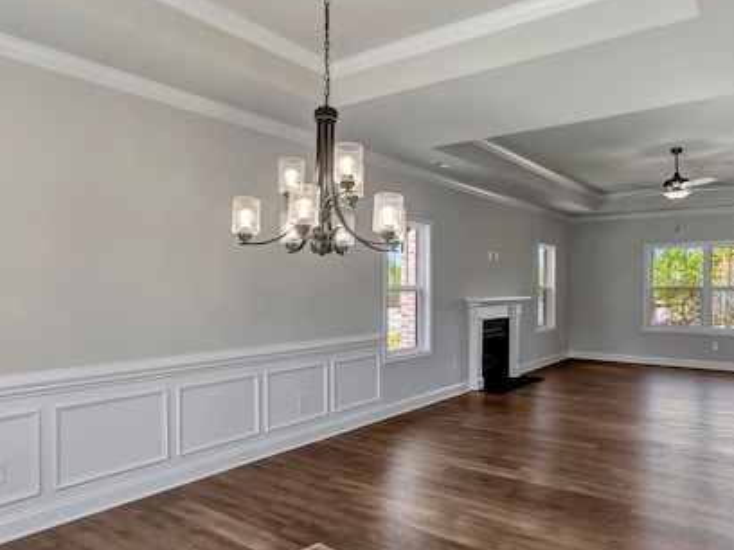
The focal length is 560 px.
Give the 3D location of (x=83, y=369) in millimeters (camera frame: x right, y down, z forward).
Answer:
(-1674, 557, 3233)

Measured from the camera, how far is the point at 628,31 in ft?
9.46

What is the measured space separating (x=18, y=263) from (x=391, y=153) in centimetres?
340

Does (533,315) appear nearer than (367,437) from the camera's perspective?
No

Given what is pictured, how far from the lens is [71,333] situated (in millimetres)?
3189

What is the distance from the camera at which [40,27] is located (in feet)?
9.05

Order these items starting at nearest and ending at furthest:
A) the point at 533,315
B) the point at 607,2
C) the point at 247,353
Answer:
the point at 607,2, the point at 247,353, the point at 533,315

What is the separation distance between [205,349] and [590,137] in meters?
4.44

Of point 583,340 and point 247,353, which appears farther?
point 583,340

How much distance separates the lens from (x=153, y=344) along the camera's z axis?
3.62 metres

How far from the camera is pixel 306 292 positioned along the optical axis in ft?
15.7

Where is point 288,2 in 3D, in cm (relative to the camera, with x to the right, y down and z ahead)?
(-44, -151, 310)

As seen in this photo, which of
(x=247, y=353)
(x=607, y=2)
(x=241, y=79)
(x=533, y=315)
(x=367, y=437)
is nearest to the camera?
(x=607, y=2)

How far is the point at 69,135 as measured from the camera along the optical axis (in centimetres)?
318

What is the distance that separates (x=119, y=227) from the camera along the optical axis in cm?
342

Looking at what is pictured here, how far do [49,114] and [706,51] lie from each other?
3.64 metres

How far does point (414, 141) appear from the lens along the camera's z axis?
492 cm

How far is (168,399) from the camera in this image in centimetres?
370

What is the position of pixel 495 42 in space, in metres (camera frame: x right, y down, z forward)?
(0.74, -1.35, 3.30)

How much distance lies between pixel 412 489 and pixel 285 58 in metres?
2.99

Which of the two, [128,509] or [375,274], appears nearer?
[128,509]

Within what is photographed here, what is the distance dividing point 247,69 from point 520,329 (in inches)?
251

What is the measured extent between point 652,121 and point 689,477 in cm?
311
